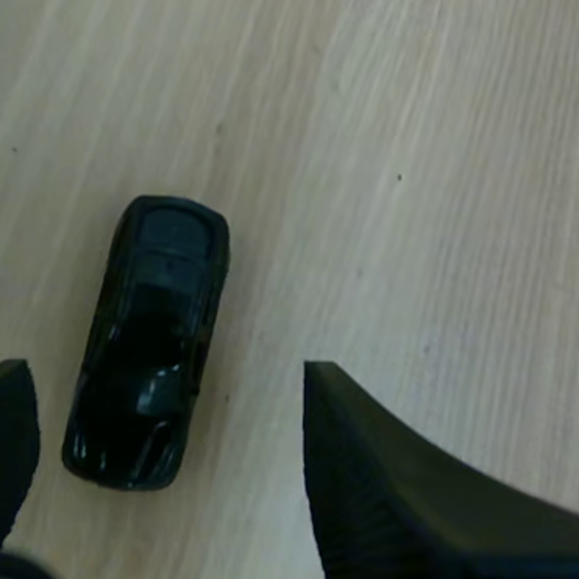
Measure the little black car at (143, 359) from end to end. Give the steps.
Real span ≈ 6.6 cm
Opposite edges: (113, 487), (183, 199)
Span in the image = √((183 - 113)² + (487 - 199)²) = 296 px
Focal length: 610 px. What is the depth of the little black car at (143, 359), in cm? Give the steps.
Distance = focal length × real span / span in the image = 610 × 6.6 / 296 = 13.6 cm
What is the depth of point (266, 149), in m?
0.166
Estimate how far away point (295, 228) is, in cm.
16.3
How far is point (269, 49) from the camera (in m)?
0.171
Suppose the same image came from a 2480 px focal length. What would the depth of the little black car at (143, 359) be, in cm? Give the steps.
Distance = focal length × real span / span in the image = 2480 × 6.6 / 296 = 55.3 cm
